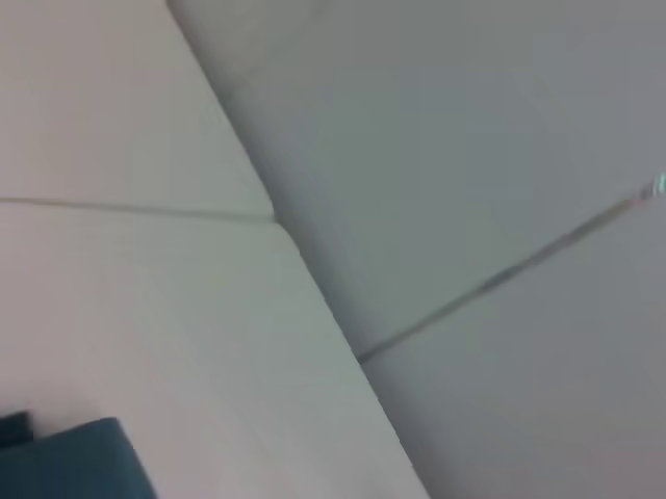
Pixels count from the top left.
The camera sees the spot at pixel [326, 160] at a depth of 78 cm.
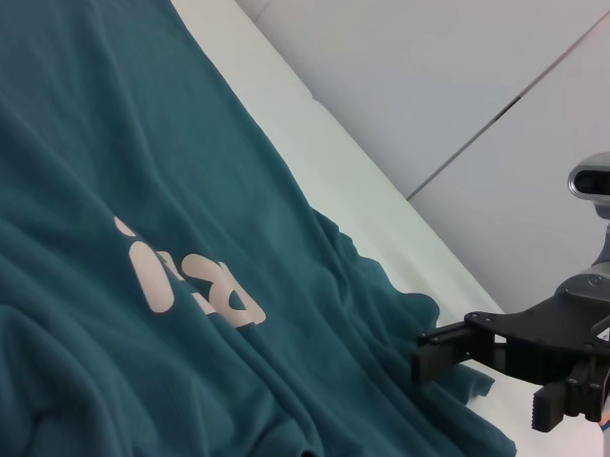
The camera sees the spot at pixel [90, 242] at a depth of 30 cm.
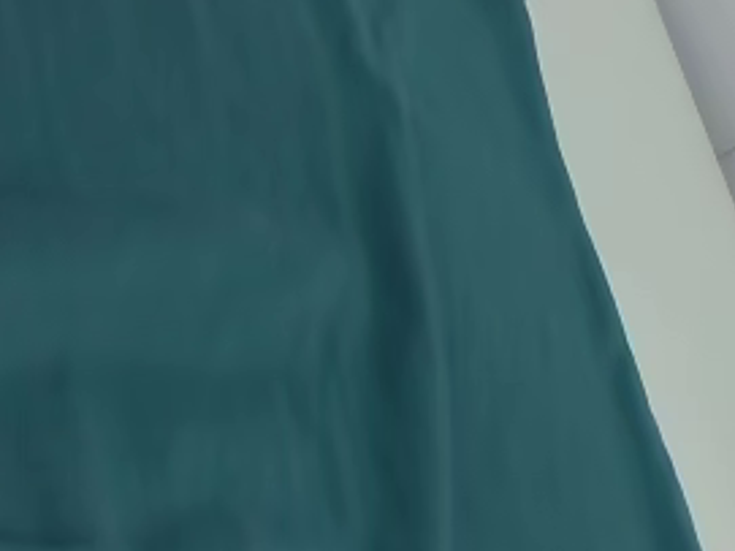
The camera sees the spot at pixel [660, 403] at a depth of 70 cm.
